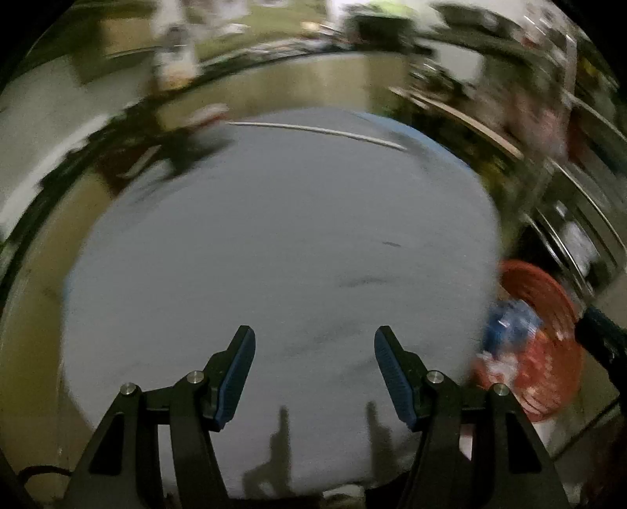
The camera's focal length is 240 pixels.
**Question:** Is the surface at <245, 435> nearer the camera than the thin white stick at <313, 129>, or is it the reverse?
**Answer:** The surface at <245, 435>

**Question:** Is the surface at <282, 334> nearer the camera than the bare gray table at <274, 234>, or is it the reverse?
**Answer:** The surface at <282, 334>

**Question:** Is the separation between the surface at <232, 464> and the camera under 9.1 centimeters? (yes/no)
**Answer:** No

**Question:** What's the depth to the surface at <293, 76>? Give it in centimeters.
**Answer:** Approx. 112.3 centimeters

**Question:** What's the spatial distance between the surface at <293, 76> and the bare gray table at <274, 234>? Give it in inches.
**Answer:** Approx. 55.3 inches

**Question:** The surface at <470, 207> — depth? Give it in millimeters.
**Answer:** Approx. 271 millimeters

